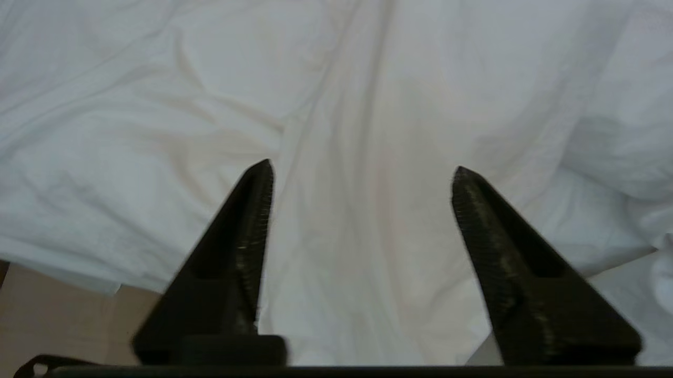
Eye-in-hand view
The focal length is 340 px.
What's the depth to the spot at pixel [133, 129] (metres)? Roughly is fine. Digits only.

0.46

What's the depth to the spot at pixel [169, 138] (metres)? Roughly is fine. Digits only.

0.46

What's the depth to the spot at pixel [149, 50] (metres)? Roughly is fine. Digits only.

0.48

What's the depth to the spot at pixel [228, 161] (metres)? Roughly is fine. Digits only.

0.44

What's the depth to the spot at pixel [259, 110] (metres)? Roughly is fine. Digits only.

0.45

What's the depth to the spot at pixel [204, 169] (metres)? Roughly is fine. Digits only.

0.45

